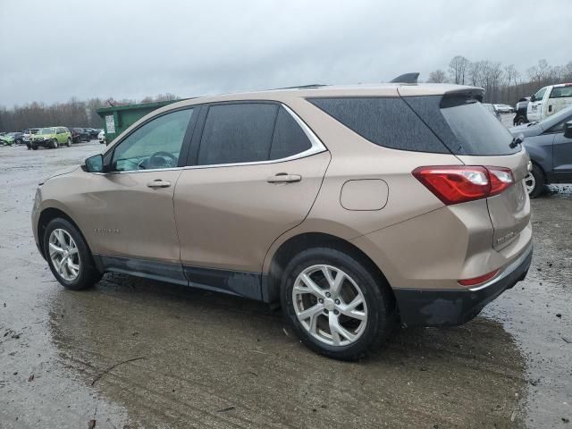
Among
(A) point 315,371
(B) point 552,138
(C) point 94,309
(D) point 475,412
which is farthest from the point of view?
(B) point 552,138

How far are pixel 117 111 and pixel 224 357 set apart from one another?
7688 mm

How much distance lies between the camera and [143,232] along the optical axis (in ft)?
13.6

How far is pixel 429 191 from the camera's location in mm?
2809

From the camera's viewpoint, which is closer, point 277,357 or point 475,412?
point 475,412

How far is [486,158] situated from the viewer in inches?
115

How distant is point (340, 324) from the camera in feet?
10.6

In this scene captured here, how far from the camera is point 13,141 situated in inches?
2384

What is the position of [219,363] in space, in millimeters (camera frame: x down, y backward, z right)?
(1007, -3369, -450)

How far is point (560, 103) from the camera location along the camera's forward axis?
18.8 meters

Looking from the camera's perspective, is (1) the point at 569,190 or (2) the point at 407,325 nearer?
(2) the point at 407,325

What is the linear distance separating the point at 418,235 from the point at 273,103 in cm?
143

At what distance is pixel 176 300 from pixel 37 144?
43.7m

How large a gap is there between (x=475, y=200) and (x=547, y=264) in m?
2.80

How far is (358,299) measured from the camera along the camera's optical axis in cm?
310

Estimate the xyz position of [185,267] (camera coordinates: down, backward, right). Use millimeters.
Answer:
(419, -3926, -793)

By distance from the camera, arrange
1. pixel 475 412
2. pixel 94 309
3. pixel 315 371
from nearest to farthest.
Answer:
1. pixel 475 412
2. pixel 315 371
3. pixel 94 309

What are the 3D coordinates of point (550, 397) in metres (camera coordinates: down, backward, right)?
(1.03, -2.80, 1.49)

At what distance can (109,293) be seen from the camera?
15.9 feet

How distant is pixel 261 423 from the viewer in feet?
8.90

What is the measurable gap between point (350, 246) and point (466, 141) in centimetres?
92

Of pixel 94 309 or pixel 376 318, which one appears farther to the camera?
pixel 94 309

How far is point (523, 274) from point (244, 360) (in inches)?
76.7
